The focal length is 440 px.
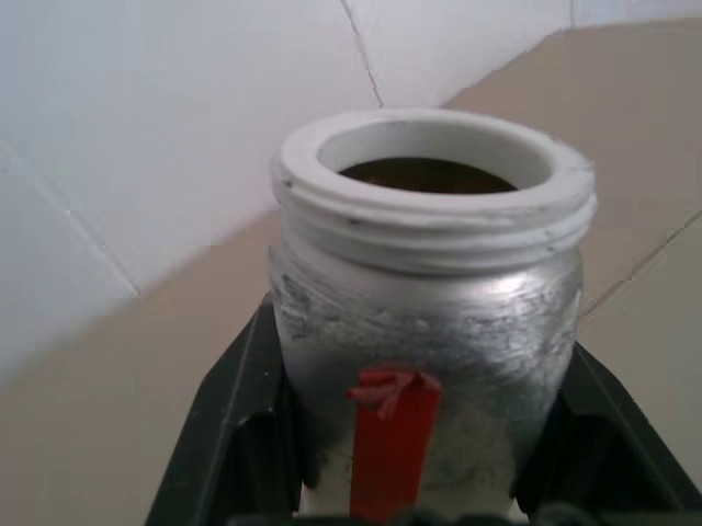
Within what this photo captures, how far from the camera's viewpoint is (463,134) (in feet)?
0.21

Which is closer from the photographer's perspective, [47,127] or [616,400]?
[616,400]

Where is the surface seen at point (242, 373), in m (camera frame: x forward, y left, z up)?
(0.064, 0.016, -0.016)

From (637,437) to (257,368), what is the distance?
0.05 m

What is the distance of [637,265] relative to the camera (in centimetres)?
27.5

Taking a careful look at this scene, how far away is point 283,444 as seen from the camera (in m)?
0.06

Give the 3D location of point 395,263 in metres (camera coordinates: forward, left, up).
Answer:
(0.052, -0.005, 0.000)

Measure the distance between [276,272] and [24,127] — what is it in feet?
1.61

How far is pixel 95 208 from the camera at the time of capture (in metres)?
0.47

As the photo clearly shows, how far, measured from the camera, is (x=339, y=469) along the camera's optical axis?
0.07 m

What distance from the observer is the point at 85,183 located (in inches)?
17.92

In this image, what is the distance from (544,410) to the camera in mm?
61

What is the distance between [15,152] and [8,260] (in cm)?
11.3

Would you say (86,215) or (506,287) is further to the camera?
(86,215)

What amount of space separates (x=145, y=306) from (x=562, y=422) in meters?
0.53

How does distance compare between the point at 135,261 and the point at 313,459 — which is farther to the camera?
the point at 135,261

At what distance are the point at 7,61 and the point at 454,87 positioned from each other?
1.796ft

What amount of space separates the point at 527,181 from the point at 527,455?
41 millimetres

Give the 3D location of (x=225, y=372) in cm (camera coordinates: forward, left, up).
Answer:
(6.4, 1.9, -1.6)

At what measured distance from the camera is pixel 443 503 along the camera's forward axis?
6.4cm

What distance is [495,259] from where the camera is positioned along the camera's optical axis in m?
0.05
